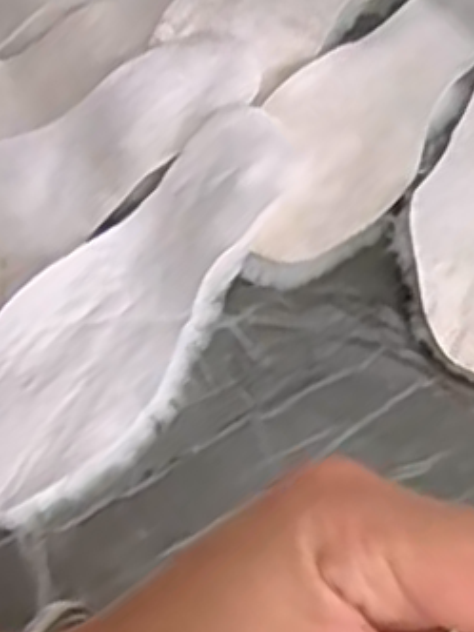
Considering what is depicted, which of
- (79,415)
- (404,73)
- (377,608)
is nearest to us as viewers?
(377,608)

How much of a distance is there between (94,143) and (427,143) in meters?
0.19

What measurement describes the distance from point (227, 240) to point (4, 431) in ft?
0.53

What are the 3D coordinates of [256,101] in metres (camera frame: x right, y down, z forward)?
(0.011, -0.126, 0.646)

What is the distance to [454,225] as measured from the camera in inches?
23.76

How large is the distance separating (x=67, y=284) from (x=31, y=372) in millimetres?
55

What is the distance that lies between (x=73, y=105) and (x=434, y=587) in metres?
0.51

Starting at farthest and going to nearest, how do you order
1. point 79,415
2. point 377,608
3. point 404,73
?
point 404,73 > point 79,415 > point 377,608

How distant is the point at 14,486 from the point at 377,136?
29.9 centimetres

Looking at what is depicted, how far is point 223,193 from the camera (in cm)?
60.8

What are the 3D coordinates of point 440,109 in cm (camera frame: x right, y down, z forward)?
(11.9, -12.2, 66.5)

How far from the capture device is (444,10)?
72.5 cm

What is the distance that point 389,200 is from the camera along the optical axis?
0.62 metres

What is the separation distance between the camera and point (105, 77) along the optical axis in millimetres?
648

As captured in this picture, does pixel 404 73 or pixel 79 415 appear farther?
pixel 404 73

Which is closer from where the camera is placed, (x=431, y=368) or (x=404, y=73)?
(x=431, y=368)

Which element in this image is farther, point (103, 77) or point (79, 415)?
point (103, 77)

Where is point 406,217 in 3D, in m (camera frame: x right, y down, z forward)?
(0.090, -0.053, 0.608)

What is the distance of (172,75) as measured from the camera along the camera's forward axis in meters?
0.64

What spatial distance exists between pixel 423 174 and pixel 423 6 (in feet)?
0.50

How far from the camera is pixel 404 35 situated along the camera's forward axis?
706mm

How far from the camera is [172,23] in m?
0.66

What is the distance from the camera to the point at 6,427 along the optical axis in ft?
1.70
